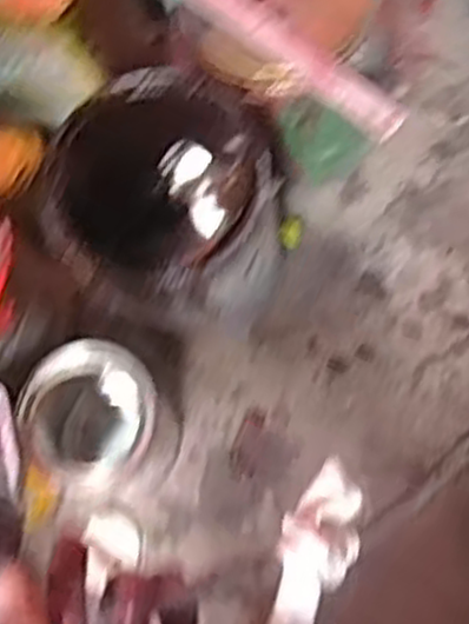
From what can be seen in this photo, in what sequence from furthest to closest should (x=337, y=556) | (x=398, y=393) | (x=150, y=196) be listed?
(x=150, y=196) > (x=398, y=393) > (x=337, y=556)

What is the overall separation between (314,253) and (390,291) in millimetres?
79

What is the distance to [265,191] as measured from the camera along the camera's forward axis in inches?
25.20

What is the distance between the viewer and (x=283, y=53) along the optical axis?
2.171ft

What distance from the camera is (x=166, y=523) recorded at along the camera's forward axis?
0.787 m

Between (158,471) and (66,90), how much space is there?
0.334m

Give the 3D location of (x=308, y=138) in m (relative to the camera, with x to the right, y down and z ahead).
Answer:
(0.063, -0.148, 0.758)

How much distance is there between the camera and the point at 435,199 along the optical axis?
83.9 centimetres

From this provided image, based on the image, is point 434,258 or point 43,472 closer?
point 43,472

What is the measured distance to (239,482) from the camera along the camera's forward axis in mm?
796

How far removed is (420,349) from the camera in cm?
79.7

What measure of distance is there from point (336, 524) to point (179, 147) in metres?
0.446

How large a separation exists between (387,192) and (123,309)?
269mm

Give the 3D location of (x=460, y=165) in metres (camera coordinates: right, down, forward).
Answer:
(0.216, -0.140, 0.845)

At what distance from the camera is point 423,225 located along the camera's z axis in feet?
2.718

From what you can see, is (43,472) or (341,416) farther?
(341,416)

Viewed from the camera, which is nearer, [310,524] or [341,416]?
[310,524]

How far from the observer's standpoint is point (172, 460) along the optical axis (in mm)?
799

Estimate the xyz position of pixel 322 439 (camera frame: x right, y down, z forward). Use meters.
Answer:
(0.077, 0.111, 0.791)

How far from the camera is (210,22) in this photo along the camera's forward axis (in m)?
0.673

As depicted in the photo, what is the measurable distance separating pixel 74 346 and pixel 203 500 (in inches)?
7.68

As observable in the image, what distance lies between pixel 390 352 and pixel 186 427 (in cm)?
19.3

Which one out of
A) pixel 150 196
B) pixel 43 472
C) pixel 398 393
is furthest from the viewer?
pixel 150 196
